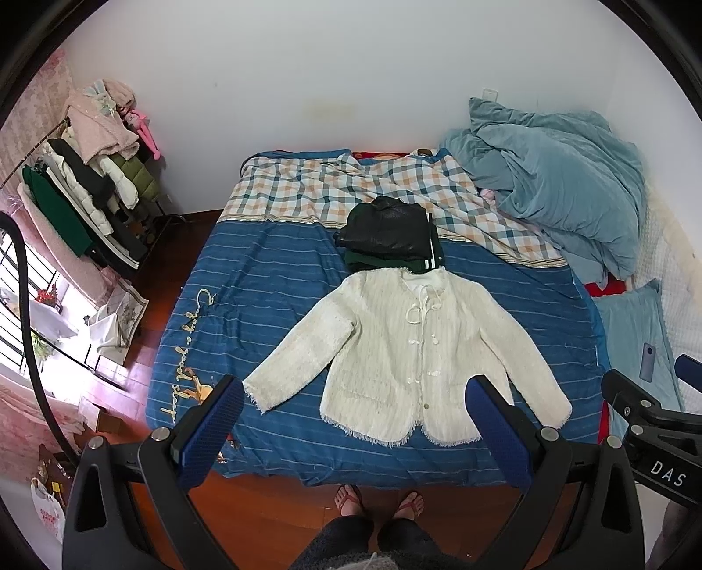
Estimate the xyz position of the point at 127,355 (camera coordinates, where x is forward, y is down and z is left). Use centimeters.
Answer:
(114.8, 33.9, 132.7)

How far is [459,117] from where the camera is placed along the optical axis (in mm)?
945

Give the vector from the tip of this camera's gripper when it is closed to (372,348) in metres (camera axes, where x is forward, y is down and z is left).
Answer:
(0.549, 0.093, -0.056)

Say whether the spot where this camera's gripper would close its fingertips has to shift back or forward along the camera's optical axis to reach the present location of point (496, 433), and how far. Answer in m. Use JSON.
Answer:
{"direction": "back", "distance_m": 0.050}

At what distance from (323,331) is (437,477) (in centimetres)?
47.9

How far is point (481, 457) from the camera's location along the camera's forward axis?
0.502 m

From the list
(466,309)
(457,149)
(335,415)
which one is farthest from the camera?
(457,149)

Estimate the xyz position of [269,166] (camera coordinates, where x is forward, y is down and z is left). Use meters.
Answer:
(1.137, -0.636, 0.390)

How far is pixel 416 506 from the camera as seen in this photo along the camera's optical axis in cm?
74.0

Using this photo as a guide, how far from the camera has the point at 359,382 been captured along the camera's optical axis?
63.1 cm

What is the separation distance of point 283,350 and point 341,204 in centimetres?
59.3

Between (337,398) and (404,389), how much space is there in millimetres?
163

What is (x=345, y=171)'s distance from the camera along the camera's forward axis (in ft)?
3.537

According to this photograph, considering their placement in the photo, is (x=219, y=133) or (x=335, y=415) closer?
(x=335, y=415)

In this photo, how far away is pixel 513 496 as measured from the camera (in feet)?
2.390

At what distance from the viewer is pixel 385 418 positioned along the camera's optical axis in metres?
0.578

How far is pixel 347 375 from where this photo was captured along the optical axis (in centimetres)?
64.1

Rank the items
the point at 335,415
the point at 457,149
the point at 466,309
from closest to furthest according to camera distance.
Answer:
the point at 335,415, the point at 466,309, the point at 457,149

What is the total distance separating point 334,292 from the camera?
77.4 cm

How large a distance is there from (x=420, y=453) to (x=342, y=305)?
0.438 metres

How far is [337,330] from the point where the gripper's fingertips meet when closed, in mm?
567

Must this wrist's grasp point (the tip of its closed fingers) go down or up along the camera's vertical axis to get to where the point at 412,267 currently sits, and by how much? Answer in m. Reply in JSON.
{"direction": "up", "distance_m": 0.128}

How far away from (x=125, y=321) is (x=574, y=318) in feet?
7.073

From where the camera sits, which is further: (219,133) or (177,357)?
(219,133)

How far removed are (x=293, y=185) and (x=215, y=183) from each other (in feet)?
2.367

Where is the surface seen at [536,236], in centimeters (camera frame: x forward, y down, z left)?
(78.5, -22.5, -67.8)

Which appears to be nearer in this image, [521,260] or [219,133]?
[521,260]
